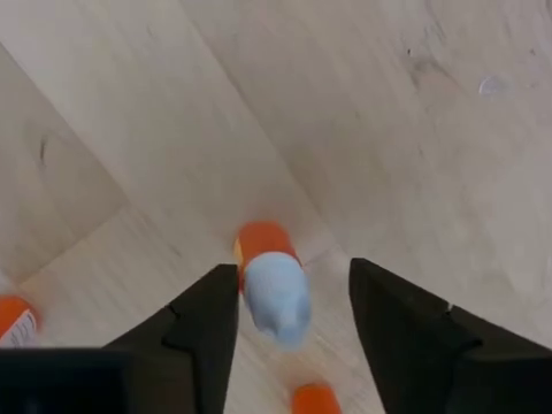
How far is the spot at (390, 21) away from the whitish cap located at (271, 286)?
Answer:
8.6 cm
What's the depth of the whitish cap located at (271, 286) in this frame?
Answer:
9.4 cm
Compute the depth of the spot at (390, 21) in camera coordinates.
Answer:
11.3 cm
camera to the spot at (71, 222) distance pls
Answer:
11.5 cm
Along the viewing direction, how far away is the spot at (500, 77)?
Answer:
12.3 cm
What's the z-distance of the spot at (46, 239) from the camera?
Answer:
11.5 cm
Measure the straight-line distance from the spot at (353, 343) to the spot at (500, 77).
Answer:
10.5 cm
